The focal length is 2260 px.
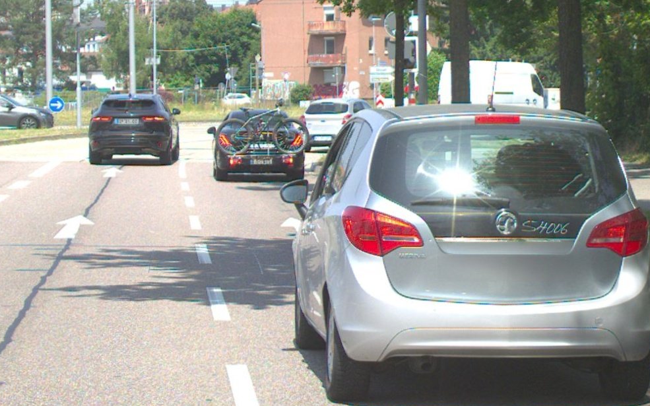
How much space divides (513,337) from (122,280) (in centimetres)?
964

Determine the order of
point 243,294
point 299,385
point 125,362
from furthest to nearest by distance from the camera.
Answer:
point 243,294 → point 125,362 → point 299,385

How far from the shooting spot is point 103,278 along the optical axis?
795 inches

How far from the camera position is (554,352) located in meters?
10.9

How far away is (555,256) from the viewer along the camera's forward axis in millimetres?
10905

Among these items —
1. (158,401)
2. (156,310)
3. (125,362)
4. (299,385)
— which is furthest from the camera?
(156,310)

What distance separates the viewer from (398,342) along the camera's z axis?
1097cm

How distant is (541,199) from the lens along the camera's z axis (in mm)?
10958

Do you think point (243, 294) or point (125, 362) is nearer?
point (125, 362)

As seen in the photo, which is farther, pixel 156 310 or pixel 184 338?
pixel 156 310

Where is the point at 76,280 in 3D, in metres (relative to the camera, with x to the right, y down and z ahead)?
(-2.19, 0.68, 19.97)

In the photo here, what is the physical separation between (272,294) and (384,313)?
8.09 m

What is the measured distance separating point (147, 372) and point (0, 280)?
269 inches

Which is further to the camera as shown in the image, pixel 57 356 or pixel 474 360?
pixel 57 356

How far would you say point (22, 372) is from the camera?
1332 centimetres

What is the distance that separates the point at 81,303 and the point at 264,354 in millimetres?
3893

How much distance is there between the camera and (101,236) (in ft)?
85.8

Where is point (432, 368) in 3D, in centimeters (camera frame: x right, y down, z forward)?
(52, 79, 1093)

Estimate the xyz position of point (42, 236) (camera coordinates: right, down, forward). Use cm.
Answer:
(-323, 38, 2589)

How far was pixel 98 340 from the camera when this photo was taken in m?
15.2

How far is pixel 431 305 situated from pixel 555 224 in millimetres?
716

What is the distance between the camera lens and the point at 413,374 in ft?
35.9

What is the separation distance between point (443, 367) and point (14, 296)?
8.16 meters
